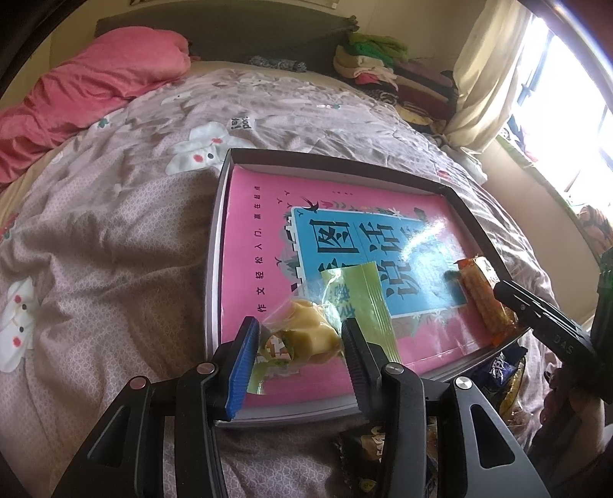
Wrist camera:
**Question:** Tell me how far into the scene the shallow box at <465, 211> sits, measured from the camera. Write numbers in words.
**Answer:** Twenty-six centimetres.

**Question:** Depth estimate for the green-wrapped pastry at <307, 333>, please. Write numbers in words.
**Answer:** Eleven centimetres.

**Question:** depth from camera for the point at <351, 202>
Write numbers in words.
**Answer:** Twenty-four centimetres.

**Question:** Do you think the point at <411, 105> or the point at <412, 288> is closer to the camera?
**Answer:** The point at <412, 288>.

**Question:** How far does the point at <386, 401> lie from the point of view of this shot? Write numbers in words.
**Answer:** Six centimetres.

